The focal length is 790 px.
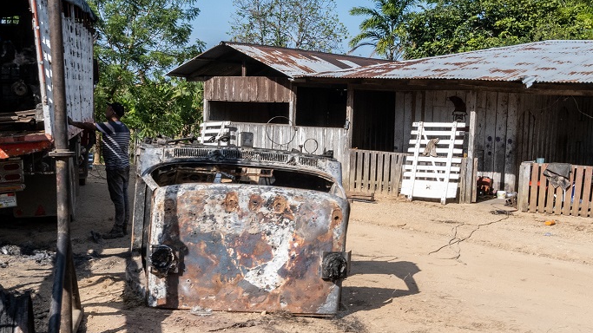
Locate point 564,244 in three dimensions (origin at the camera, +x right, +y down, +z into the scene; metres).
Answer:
(3.91, 1.15, 11.78)

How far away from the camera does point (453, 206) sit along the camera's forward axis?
51.2ft

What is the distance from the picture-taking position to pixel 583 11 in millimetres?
28142

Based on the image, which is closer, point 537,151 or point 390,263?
point 390,263

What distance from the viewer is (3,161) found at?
328 inches

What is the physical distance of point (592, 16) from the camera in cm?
2772

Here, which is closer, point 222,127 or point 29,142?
point 29,142

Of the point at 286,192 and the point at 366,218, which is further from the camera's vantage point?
the point at 366,218

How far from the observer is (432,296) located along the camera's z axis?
806cm

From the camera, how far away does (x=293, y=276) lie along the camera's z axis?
6580 mm

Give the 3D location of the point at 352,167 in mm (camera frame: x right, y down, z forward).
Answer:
(1222, 41, 17769)

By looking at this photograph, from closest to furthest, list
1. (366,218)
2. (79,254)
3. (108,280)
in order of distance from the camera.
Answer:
(108,280)
(79,254)
(366,218)

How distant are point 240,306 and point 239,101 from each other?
553 inches

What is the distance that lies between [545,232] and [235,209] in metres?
7.76

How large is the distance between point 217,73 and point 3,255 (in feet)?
41.4

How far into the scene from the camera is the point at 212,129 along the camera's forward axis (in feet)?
66.8

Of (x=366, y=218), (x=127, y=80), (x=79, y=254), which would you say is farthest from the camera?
(x=127, y=80)

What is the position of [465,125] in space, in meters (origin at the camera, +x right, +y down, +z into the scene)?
(3.53, -0.85, 16.89)

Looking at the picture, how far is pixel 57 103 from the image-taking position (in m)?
5.84

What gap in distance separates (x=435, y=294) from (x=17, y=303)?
462cm

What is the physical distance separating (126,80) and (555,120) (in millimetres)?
14012

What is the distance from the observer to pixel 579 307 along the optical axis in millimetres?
7923

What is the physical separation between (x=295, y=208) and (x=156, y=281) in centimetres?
130
